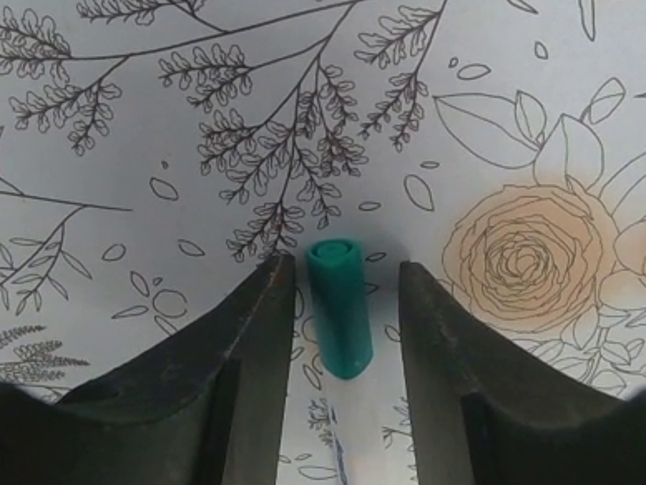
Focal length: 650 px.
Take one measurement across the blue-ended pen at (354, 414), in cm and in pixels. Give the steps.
Physical span: about 1.2 cm
Edges: (330, 418), (375, 412)
Apparent span = sqrt((375 - 330)^2 + (418 - 412)^2) = 45 px
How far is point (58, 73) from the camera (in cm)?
13.6
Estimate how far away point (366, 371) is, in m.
0.162
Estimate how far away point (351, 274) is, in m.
0.146
